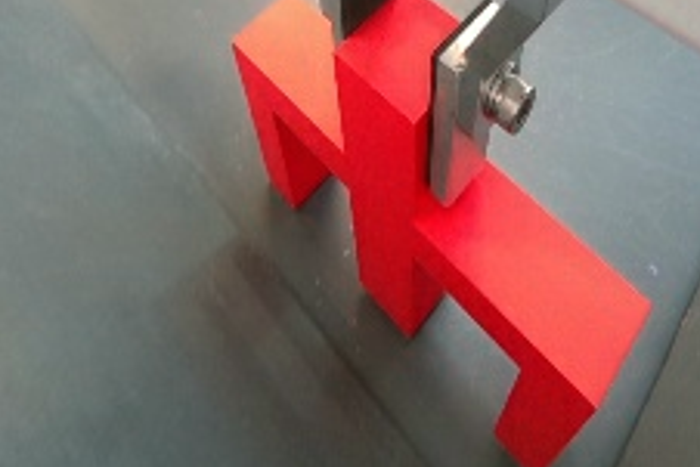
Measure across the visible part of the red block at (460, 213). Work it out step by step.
Real size ≈ 16.0 cm
Edge pixels: (277, 6), (609, 381)
Size in the image = √((609 − 277)² + (381 − 6)²) = 501 px
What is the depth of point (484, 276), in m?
0.145
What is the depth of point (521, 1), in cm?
10.5
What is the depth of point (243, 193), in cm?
23.9
